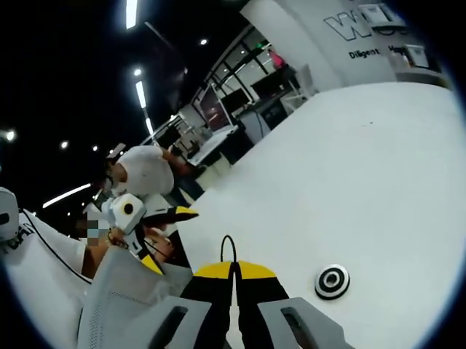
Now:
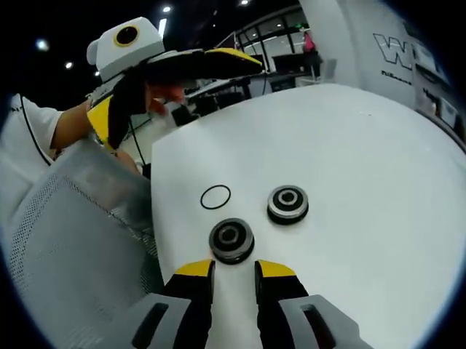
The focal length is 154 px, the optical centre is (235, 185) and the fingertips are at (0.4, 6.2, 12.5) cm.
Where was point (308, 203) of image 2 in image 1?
[349, 276]
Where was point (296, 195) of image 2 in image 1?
[338, 274]
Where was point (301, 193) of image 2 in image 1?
[341, 271]
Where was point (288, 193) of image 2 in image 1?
[331, 274]
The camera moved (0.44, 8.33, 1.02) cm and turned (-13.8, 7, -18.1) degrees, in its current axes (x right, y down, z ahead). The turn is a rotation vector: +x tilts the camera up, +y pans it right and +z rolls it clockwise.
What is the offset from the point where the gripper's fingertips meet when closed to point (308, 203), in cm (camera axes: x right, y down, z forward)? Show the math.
Match in image 1: (349, 276)
Lens distortion: too large to triangulate
Depth ≈ 14.4 cm
Right of the camera ≈ 7.4 cm
Down from the camera ≈ 1.9 cm
Offset = (right, down, depth) − fingertips = (7.4, 1.9, 14.4) − (0.4, 6.2, 12.5) = (7.0, -4.3, 1.9) cm
Is that point where the fingertips would close? no
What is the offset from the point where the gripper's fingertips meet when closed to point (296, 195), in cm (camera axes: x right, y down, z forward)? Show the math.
Match in image 1: (338, 274)
Lens distortion: too large to triangulate
Depth ≈ 14.5 cm
Right of the camera ≈ 6.1 cm
Down from the camera ≈ 0.9 cm
Offset = (right, down, depth) − fingertips = (6.1, 0.9, 14.5) − (0.4, 6.2, 12.5) = (5.7, -5.3, 2.0) cm
Is that point where the fingertips would close? no
